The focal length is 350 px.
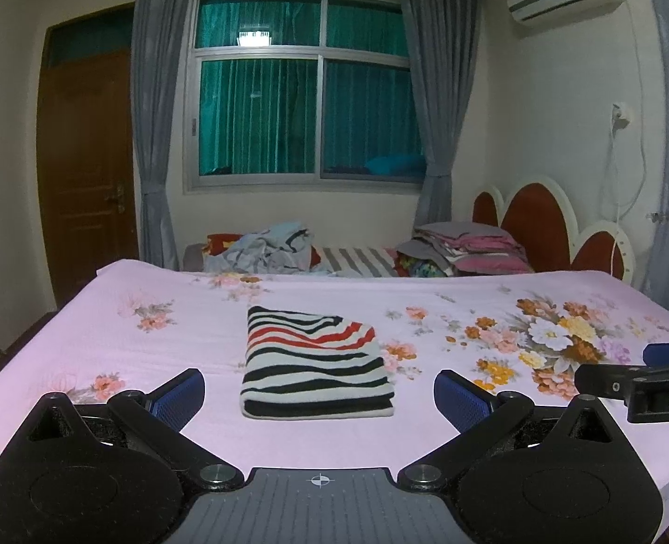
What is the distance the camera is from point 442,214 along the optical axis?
7.938ft

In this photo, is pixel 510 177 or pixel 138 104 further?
pixel 510 177

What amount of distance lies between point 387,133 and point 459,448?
248.8 cm

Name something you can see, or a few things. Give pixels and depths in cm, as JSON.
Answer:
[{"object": "wooden door", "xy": [87, 161], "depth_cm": 187.2}, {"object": "pink floral bedsheet", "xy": [134, 339], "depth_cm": 58.8}, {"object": "red headboard", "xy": [541, 227], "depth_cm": 170.2}]

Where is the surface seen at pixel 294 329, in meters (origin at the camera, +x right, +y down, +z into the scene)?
(-0.073, 0.104, 0.630)

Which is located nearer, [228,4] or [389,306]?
[389,306]

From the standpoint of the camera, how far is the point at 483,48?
209.9 cm

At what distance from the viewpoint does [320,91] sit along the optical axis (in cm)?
213.6

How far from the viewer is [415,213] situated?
2444mm

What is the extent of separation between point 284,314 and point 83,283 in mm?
2262

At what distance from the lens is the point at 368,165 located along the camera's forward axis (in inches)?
93.04

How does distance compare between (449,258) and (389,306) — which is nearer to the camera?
(389,306)

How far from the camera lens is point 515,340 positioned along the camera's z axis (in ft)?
2.320

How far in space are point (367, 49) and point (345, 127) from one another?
1.997ft

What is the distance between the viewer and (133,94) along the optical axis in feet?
5.554

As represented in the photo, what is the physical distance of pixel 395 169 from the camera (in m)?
2.401

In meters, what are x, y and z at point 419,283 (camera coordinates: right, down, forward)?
(0.247, 0.031, 0.992)

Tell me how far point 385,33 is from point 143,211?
2050 mm
